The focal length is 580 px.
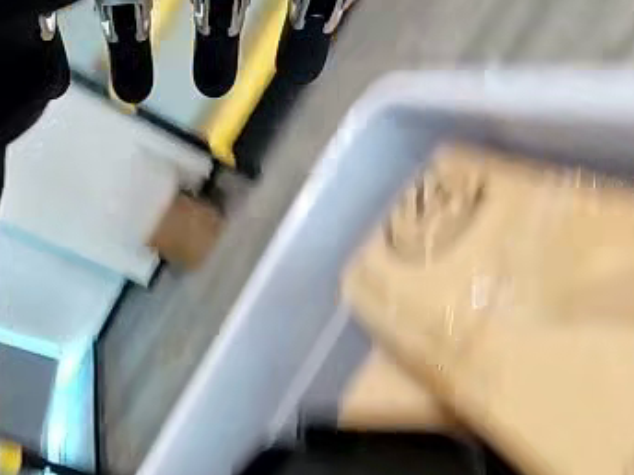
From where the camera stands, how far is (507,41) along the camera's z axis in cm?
94.0

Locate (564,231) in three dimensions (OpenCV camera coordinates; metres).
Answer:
(0.112, -0.004, 0.305)

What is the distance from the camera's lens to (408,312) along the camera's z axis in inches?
14.14

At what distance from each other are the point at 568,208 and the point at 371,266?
0.416 ft

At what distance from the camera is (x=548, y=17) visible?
900 mm

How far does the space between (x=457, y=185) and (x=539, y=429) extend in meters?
0.144

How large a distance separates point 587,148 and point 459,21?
2.748ft

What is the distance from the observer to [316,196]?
420 millimetres

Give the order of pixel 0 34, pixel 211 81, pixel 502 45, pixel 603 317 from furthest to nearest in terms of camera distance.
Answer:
pixel 502 45 > pixel 603 317 > pixel 211 81 > pixel 0 34

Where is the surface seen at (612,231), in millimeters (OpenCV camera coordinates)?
(124, -4, 286)

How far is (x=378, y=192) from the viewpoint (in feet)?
1.369

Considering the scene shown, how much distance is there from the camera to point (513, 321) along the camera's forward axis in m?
0.306

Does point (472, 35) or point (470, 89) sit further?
point (472, 35)

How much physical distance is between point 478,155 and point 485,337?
0.361 ft

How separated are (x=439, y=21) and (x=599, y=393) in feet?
3.100

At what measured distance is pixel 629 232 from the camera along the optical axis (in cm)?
28.1

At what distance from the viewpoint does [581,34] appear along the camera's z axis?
85.0cm

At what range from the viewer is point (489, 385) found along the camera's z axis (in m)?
0.303

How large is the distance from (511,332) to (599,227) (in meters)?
0.061

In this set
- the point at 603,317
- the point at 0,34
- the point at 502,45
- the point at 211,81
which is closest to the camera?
the point at 0,34

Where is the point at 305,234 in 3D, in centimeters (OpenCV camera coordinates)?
(-0.9, -0.2, 42.6)

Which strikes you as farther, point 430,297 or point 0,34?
point 430,297
